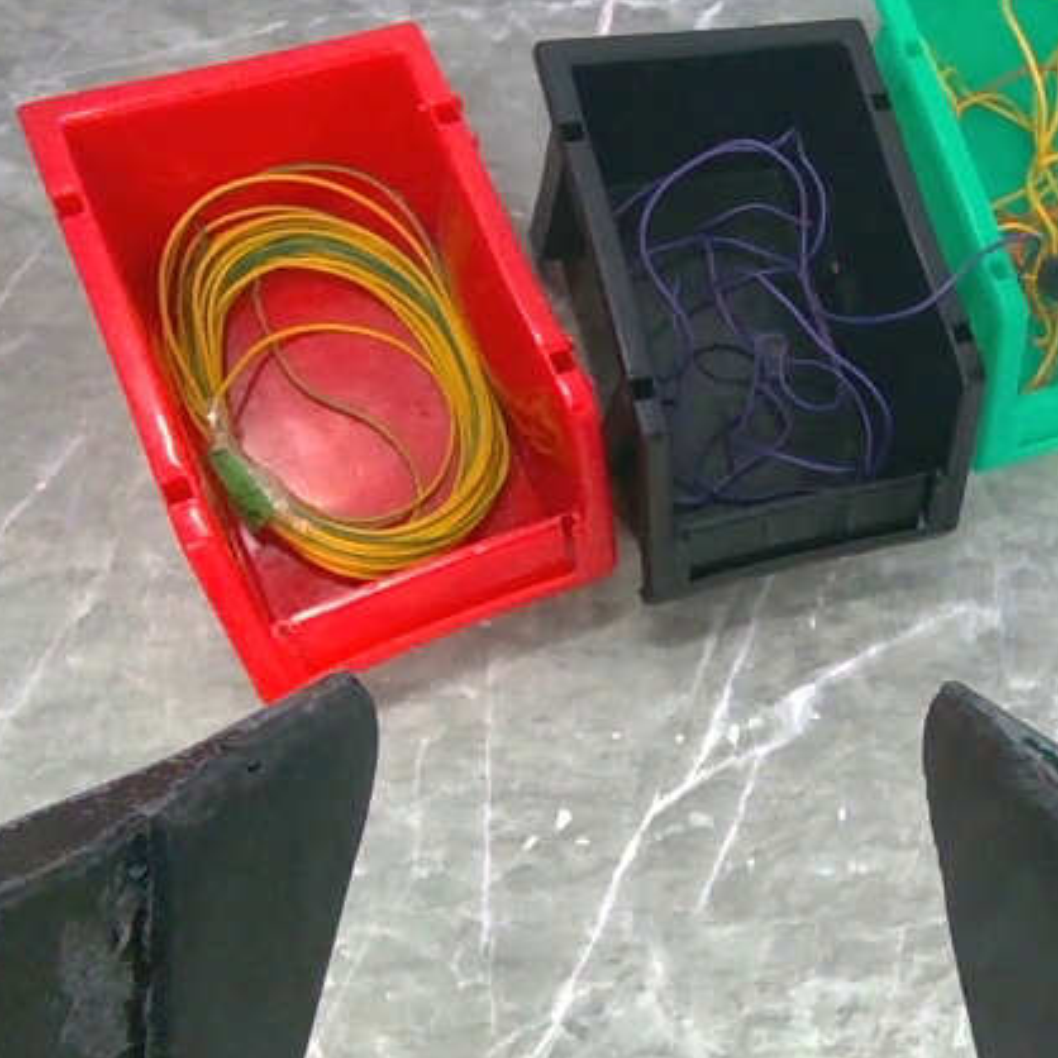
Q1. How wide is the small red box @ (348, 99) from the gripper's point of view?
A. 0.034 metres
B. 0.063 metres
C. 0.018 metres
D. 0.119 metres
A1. D

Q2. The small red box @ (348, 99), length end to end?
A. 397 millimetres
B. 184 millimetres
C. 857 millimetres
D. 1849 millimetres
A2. B

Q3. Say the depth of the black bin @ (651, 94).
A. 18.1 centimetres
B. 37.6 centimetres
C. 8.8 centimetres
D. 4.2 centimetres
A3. B

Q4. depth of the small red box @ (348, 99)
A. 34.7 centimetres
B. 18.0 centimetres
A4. A

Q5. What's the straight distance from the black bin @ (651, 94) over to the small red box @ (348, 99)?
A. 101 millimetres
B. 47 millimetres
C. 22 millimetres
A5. A

